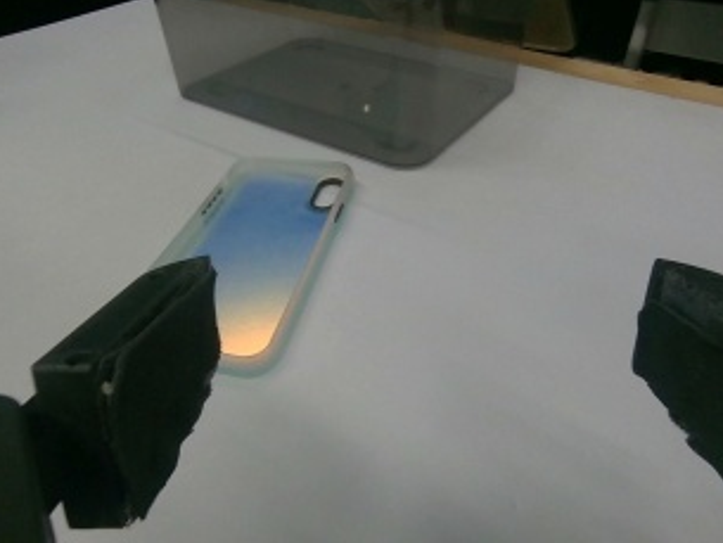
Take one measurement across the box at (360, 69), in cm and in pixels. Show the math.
Physical span ≈ 25.3 cm
Edge pixels: (174, 69), (515, 69)
Span in pixels = 515 - 174 = 341 px
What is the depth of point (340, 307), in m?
0.229
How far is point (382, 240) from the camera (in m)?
0.264
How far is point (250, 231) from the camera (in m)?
0.272
